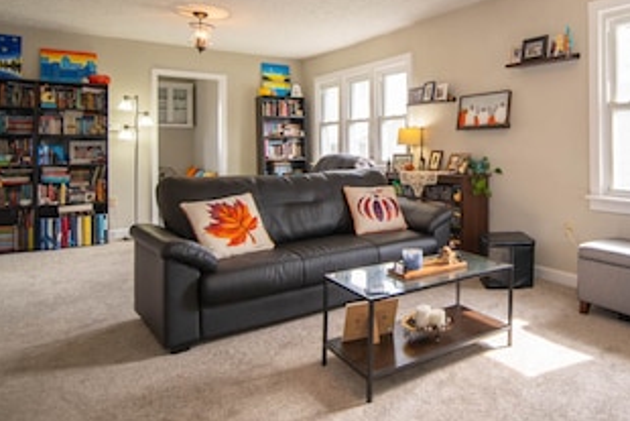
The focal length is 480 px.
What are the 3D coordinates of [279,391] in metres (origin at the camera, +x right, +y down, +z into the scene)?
(-0.11, 0.80, 2.53)

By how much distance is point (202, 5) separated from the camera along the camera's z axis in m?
4.90

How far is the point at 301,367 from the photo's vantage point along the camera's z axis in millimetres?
2744

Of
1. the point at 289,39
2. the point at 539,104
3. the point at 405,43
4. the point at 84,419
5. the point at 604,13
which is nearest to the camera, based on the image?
the point at 84,419

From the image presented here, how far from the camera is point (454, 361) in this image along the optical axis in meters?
2.60

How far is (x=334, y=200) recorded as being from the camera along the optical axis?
13.3 ft

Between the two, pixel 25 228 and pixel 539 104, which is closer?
pixel 539 104

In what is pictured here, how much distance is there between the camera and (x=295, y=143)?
7778 mm

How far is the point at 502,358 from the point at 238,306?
5.15 feet

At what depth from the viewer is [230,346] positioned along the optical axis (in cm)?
313

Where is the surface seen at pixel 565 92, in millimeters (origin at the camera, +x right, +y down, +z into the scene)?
(1984, -920, 3384)

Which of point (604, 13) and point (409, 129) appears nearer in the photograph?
point (604, 13)

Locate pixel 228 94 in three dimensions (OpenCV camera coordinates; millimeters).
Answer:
(-1170, -1767, 7532)

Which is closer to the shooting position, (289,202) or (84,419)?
(84,419)

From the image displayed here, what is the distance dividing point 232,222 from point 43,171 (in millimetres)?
3910

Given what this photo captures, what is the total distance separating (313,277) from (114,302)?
5.44 feet

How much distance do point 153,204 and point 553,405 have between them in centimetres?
599

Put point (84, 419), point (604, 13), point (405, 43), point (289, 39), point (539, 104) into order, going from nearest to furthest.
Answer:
point (84, 419)
point (604, 13)
point (539, 104)
point (405, 43)
point (289, 39)

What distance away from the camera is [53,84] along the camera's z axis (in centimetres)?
641

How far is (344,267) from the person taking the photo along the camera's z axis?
11.3 feet

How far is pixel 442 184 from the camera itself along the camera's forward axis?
14.9ft

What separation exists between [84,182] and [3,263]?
1213 millimetres

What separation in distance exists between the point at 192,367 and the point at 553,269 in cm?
263
